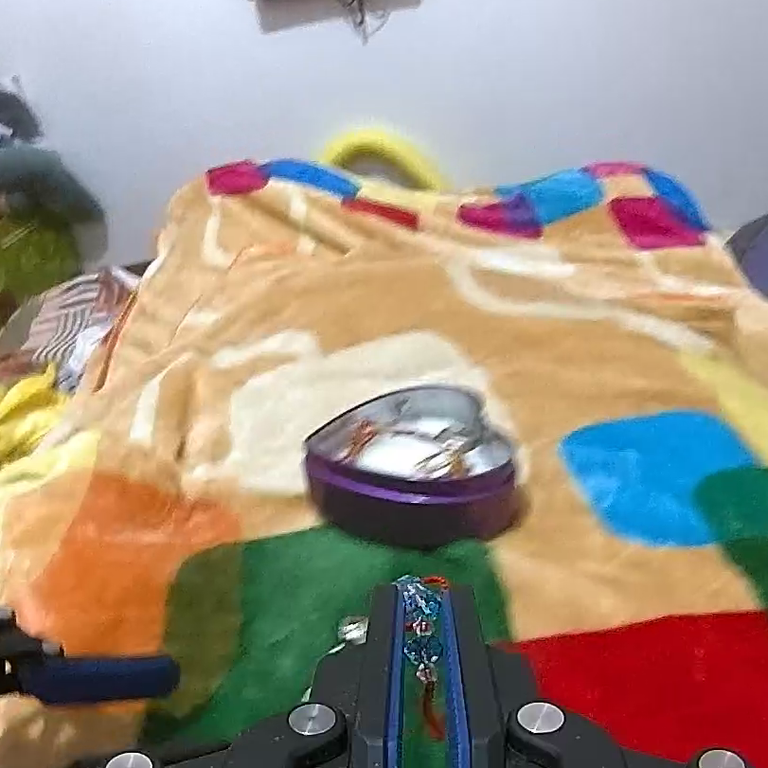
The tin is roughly four inches across.
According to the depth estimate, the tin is ten inches from the camera.
